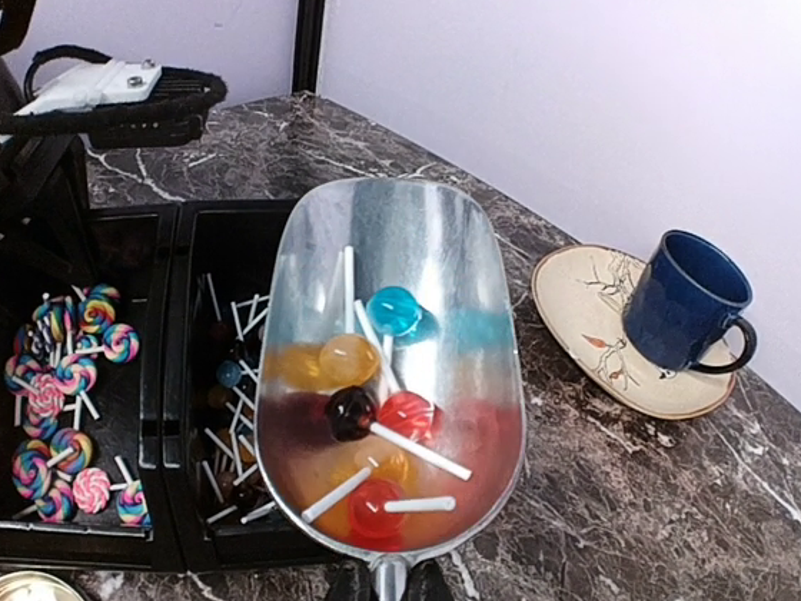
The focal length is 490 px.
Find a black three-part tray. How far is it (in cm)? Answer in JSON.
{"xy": [156, 251], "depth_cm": 22.3}
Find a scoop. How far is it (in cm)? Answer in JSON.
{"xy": [419, 236], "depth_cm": 14.0}
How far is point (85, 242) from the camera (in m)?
0.231
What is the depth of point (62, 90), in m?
0.159
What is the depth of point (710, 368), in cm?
32.6
